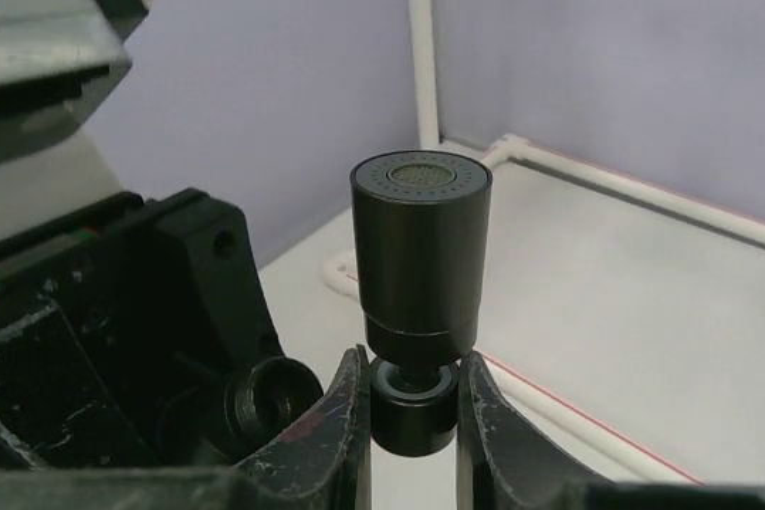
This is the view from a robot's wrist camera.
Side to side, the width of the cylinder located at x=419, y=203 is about 2.6 centimeters.
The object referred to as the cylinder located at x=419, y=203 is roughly 4.6 centimeters long.
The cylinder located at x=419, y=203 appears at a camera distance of 9.9 centimeters.
